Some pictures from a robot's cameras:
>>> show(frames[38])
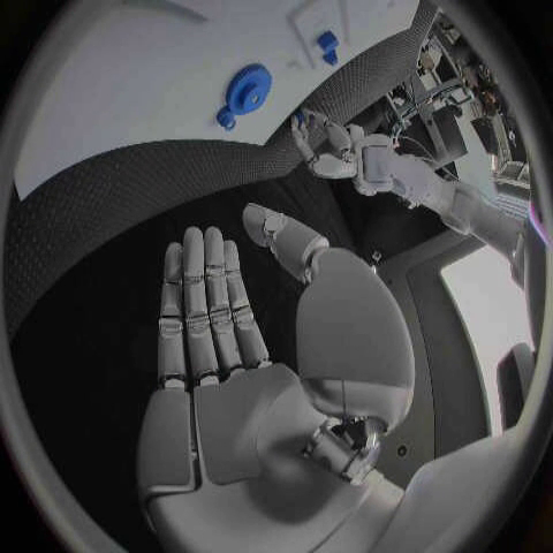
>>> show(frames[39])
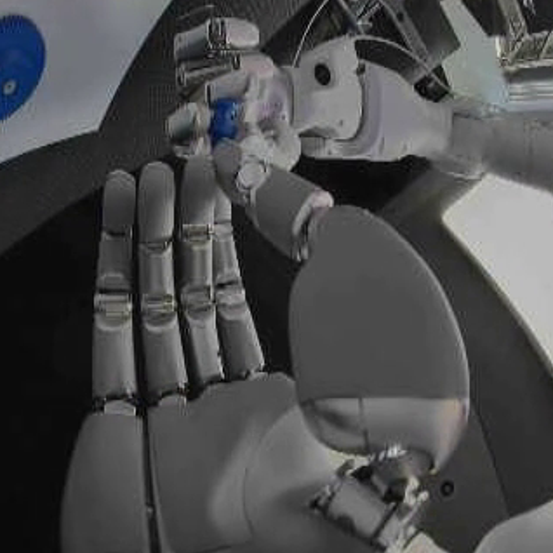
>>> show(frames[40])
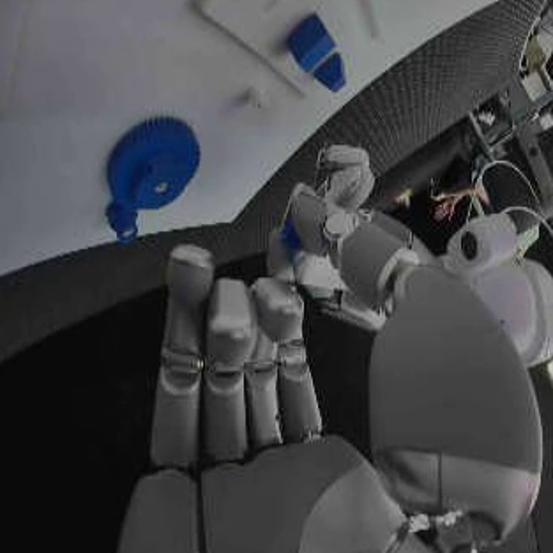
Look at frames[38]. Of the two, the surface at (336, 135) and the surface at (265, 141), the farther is the surface at (265, 141).
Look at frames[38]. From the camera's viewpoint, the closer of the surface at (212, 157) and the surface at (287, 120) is the surface at (212, 157).
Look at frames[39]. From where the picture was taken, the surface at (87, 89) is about 0.150 metres away.
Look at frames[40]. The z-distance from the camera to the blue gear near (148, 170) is 0.129 metres.
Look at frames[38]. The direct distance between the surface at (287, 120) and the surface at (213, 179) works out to 0.191 metres.
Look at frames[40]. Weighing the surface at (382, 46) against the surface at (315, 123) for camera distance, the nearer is the surface at (382, 46).
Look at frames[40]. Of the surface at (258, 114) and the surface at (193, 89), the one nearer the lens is the surface at (193, 89).
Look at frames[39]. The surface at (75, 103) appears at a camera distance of 0.148 metres.
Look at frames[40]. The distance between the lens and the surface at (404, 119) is 0.309 metres.
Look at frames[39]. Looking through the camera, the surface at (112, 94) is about 0.191 metres away.
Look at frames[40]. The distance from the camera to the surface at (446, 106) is 0.323 metres.
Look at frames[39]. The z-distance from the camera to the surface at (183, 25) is 0.200 metres.
